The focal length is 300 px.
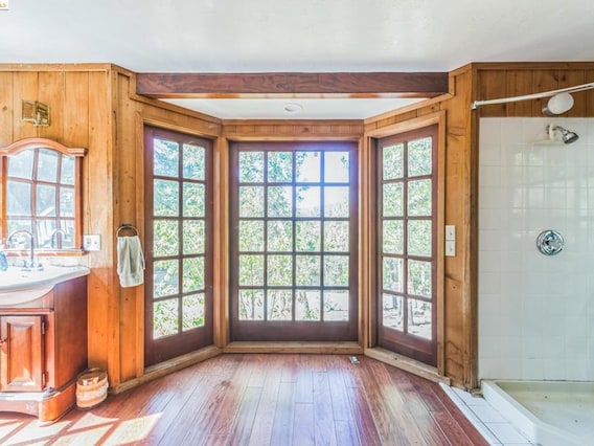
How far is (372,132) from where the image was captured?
8.85 ft

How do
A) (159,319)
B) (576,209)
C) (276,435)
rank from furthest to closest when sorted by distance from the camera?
(159,319) → (576,209) → (276,435)

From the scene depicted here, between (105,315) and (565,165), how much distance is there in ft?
10.9

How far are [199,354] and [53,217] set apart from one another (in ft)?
5.02

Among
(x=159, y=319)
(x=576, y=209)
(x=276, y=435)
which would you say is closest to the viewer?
(x=276, y=435)

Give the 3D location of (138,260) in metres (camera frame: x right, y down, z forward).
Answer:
(-1.12, 0.26, 2.13)

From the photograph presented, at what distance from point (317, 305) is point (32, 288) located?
2086mm

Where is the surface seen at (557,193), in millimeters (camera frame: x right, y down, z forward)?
(1777, -202, 2016)

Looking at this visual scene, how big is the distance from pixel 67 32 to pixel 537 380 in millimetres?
3684

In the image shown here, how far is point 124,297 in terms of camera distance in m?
2.15

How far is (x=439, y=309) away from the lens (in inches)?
87.0

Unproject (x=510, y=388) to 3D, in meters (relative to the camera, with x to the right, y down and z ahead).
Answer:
(1.46, 1.13, 2.02)

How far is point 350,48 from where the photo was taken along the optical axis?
1.82m

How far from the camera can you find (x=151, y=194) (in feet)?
7.83

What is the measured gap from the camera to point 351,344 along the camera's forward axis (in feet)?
9.08

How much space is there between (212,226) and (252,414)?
1.57 m

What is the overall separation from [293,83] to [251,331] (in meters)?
2.20

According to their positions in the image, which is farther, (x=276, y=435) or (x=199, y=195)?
(x=199, y=195)

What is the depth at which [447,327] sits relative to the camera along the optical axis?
2177 millimetres

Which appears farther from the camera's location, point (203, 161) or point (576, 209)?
point (203, 161)

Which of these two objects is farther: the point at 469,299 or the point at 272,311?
the point at 272,311

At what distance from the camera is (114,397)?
2.05m

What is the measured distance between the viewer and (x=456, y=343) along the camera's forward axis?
212cm
